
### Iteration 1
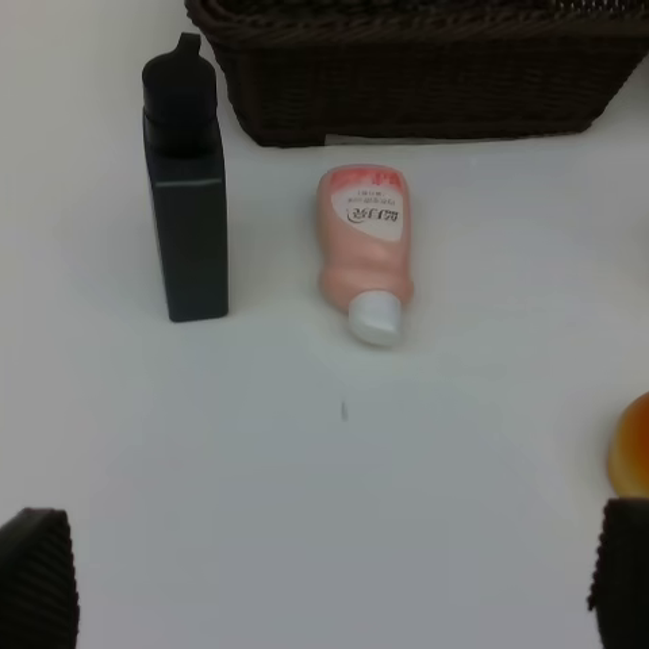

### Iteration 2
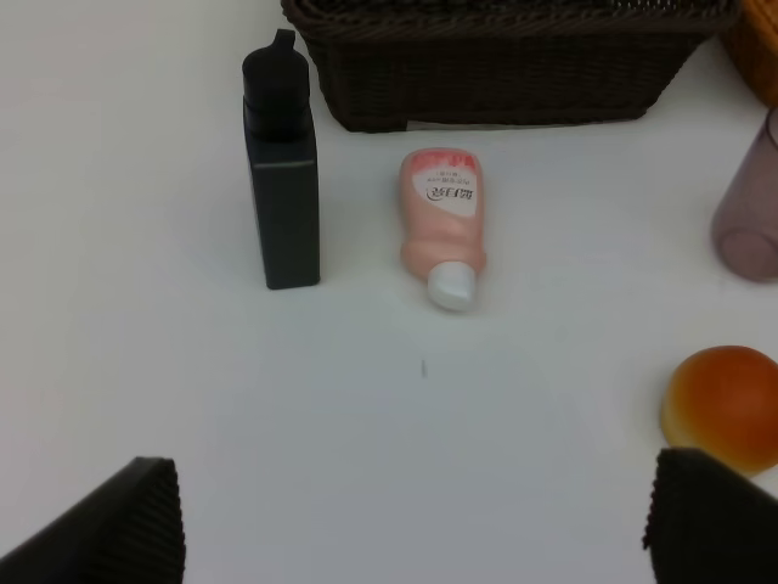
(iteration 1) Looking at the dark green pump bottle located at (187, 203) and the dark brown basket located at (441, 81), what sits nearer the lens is the dark green pump bottle.
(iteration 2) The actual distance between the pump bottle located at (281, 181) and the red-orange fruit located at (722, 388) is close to 0.242 metres.
